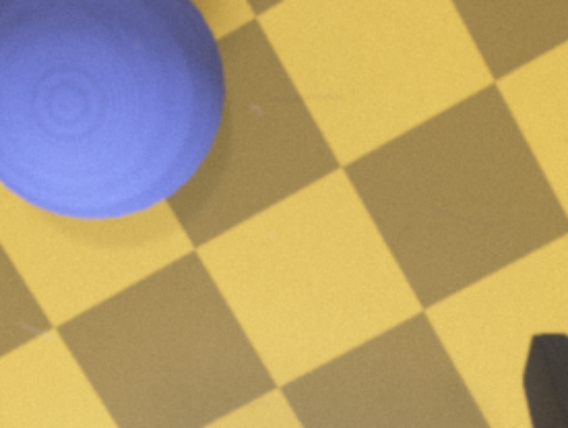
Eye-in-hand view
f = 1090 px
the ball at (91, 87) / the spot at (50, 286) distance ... 62 millimeters
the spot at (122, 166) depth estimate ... 163 millimeters
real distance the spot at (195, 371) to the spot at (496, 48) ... 83 millimeters
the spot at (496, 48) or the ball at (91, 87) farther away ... the spot at (496, 48)
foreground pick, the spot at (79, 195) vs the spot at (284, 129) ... the spot at (79, 195)
